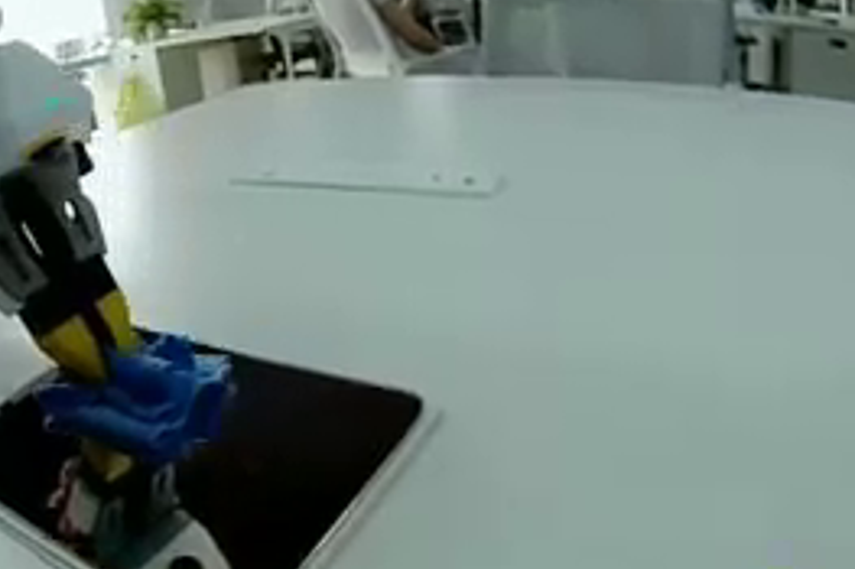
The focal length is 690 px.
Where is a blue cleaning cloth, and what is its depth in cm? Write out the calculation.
Pixel: (157, 408)
Edges: (81, 436), (228, 365)
Apparent size = sqrt((228 - 81)^2 + (436 - 365)^2) = 163 px
Real size: about 8.2 cm
Distance = focal length * real size / apparent size = 690 * 8.2 / 163 = 34.7 cm
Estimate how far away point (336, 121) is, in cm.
96.8
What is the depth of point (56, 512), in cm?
27.7
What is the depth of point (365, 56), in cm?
237.8
